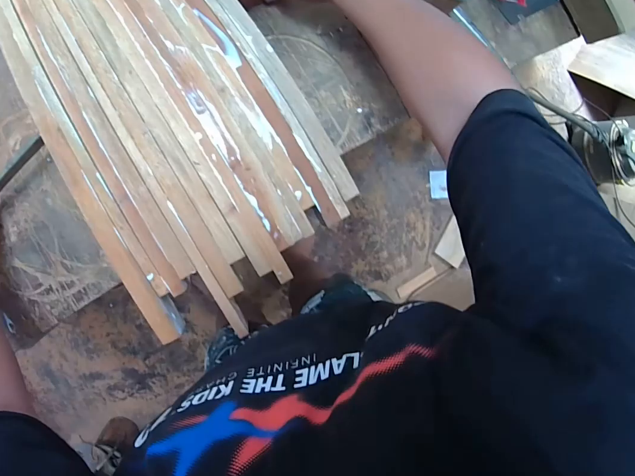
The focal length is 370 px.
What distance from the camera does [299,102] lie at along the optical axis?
39.6 centimetres

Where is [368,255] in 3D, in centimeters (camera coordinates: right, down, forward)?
(20.0, 6.7, 144.6)

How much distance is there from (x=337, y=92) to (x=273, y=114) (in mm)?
149

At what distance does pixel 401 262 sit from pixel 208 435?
4.328ft

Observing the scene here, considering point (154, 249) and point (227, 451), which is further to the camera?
point (154, 249)

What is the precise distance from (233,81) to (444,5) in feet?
1.022

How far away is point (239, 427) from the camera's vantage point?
241 millimetres

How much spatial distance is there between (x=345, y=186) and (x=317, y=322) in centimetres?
15.2

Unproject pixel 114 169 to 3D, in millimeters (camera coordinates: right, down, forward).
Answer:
(-220, -81, 360)

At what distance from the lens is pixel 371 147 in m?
1.362

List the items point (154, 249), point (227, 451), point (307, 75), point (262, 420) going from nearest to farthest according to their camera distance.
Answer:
point (227, 451)
point (262, 420)
point (154, 249)
point (307, 75)

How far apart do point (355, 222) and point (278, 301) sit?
16.52 inches

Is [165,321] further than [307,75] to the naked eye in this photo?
No

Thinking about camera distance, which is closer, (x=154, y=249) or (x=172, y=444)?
(x=172, y=444)

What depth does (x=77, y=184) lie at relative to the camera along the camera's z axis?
351mm

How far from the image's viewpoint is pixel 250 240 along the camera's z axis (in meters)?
0.404

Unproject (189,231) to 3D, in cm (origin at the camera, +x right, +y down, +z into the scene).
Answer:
(-13.9, -0.8, 38.7)

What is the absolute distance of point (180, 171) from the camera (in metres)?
0.379

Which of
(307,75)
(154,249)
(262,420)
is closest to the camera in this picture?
(262,420)

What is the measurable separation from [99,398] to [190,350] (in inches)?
20.27

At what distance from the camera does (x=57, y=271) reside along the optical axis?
43.8 centimetres

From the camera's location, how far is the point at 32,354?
120.5 centimetres

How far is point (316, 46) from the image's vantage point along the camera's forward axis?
482 millimetres
